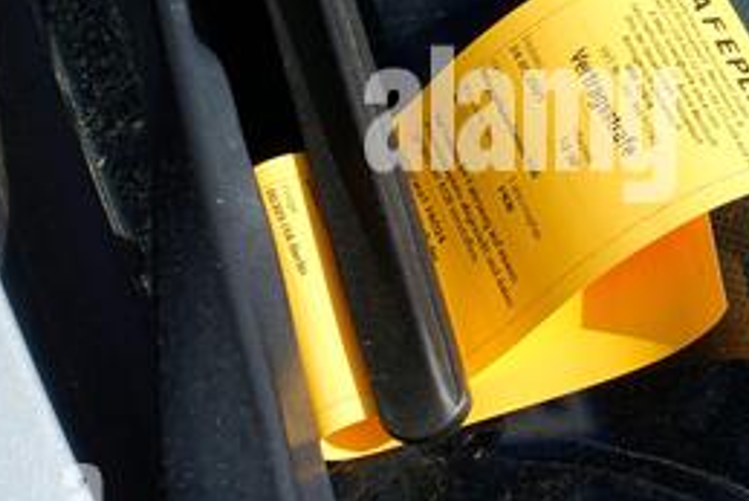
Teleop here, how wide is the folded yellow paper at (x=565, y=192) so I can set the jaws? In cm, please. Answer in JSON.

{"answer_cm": 9.3}

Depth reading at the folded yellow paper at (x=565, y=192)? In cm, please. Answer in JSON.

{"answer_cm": 65.5}

